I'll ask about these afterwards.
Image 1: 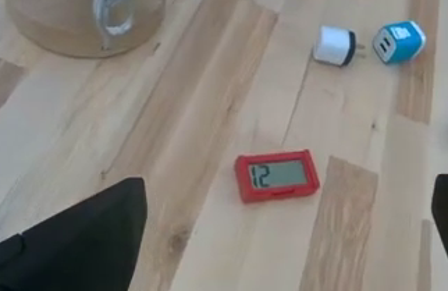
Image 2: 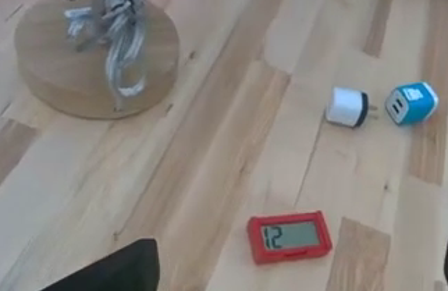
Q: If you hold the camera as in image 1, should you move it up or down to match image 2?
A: up
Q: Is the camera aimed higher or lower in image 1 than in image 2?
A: lower
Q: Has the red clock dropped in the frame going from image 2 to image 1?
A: no
